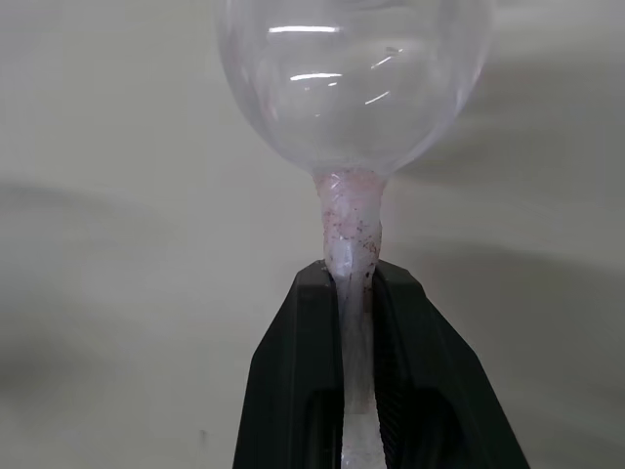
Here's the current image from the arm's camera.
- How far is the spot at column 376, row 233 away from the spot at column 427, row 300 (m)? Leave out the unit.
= 0.021
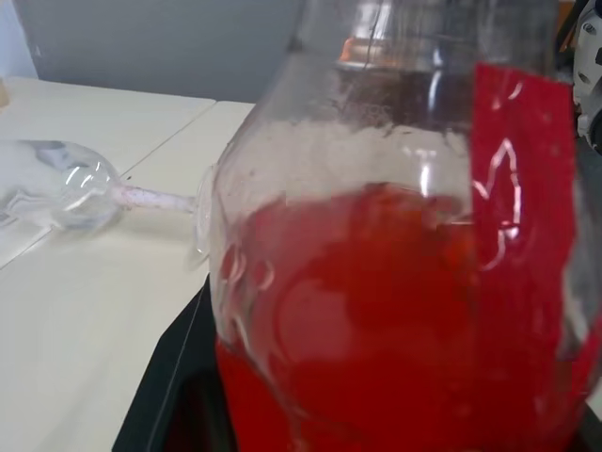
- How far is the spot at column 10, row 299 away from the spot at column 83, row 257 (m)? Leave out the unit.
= 0.052
